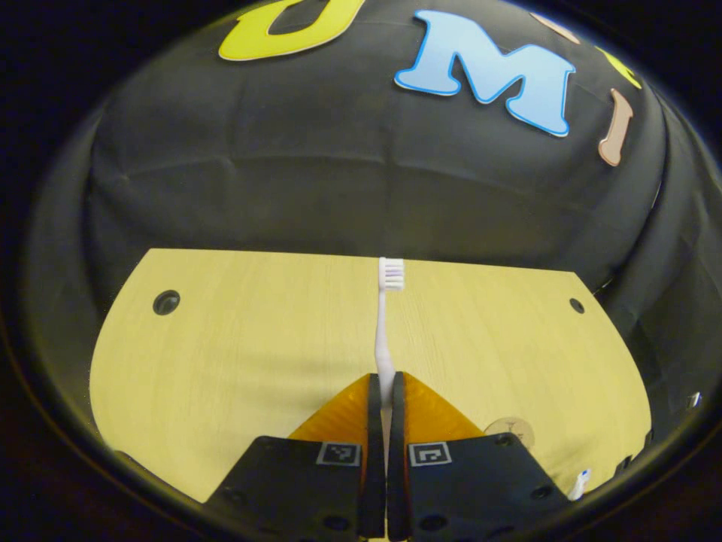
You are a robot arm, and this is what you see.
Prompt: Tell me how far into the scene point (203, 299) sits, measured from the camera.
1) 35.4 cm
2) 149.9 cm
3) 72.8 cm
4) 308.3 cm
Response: 1)

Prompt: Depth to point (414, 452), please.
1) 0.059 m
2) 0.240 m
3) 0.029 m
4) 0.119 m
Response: 1)

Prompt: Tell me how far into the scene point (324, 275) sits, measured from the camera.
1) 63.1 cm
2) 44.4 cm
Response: 2)

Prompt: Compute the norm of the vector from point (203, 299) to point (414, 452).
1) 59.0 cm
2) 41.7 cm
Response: 2)

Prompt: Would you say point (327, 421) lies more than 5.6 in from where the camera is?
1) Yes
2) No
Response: 2)

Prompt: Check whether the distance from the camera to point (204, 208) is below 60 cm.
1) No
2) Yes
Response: 2)

